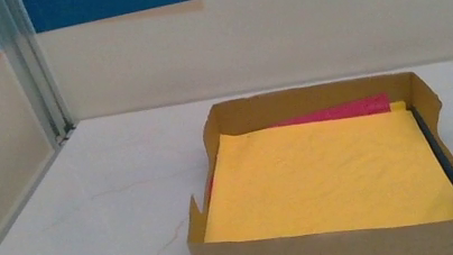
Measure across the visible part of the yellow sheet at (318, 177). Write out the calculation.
Actual span ≈ 19.9 cm
Opposite edges: (213, 191), (438, 163)
Span in the image = √((438 - 213)² + (191 - 163)²) = 227 px
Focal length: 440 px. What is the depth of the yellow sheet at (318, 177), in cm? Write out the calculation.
Distance from the camera = focal length · actual span / span in the image = 440 · 19.9 / 227 = 38.6 cm
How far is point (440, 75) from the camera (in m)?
0.52
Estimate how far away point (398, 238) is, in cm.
27.8
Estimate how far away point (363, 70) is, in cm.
61.0
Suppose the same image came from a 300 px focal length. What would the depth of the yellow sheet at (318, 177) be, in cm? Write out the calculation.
Distance from the camera = focal length · actual span / span in the image = 300 · 19.9 / 227 = 26.3 cm
